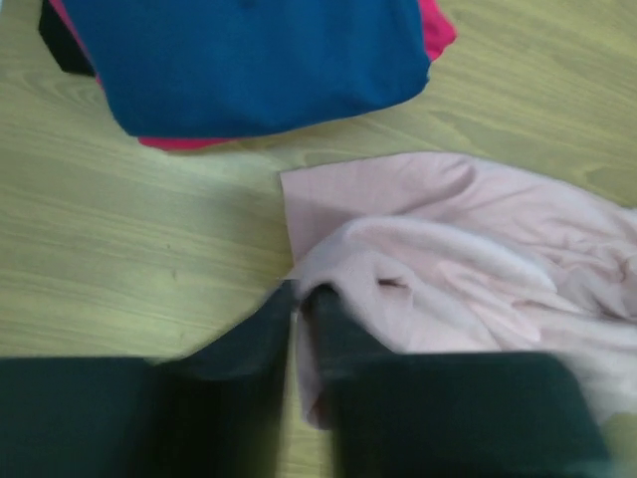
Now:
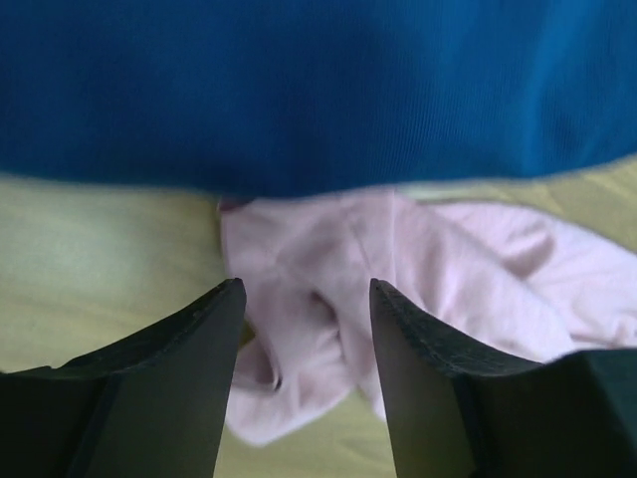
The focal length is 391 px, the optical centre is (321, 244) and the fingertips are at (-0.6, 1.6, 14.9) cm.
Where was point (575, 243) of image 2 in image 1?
[492, 170]
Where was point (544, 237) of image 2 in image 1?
[467, 167]
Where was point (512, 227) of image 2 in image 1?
[442, 164]
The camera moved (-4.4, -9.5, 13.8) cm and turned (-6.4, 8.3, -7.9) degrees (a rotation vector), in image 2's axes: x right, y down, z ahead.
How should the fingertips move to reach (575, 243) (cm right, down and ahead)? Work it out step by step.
In image 1: (492, 170)
Lens distortion: small
With the camera's turn undone = (492, 170) rotated by (6.4, -8.3, 7.9) degrees = (442, 149)
Disparity in x = 442 - 575 = -133 px
Pixels from centre = 442 - 321 = 121 px
Depth = (focal length × move right - pixels from centre × move ahead) / disparity = (391 × (-4.4) - 121 × 13.8) / (-133) = (-1720.4 - 1669.8) / (-133) = -3390.2 / (-133) = 25.5 cm
Right of the camera ≈ 16.8 cm
Down from the camera ≈ -0.1 cm
Offset = (right, down, depth) - fingertips = (16.8, -0.1, 25.5) - (-0.6, 1.6, 14.9) = (17.4, -1.7, 10.6) cm
Would closing now pinch that exact spot? no
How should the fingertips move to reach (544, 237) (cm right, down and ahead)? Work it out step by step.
In image 1: (467, 167)
Lens distortion: small
With the camera's turn undone = (467, 167) rotated by (6.4, -8.3, 7.9) degrees = (420, 142)
Disparity in x = 420 - 544 = -124 px
Pixels from centre = 420 - 321 = 99 px
Depth = (focal length × move right - pixels from centre × move ahead) / disparity = (391 × (-4.4) - 99 × 13.8) / (-124) = (-1720.4 - 1366.2) / (-124) = -3086.6 / (-124) = 24.9 cm
Right of the camera ≈ 14.4 cm
Down from the camera ≈ -0.5 cm
Offset = (right, down, depth) - fingertips = (14.4, -0.5, 24.9) - (-0.6, 1.6, 14.9) = (15.0, -2.1, 10.0) cm
Would closing now pinch that exact spot? no
